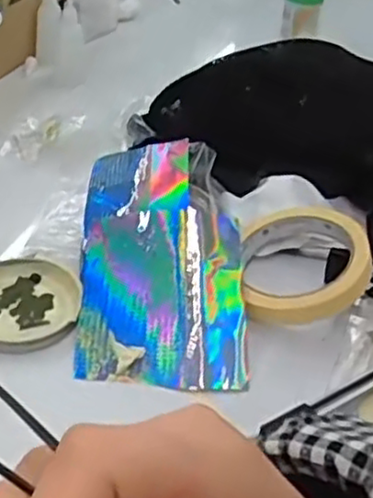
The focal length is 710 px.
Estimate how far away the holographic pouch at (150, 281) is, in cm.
47.5
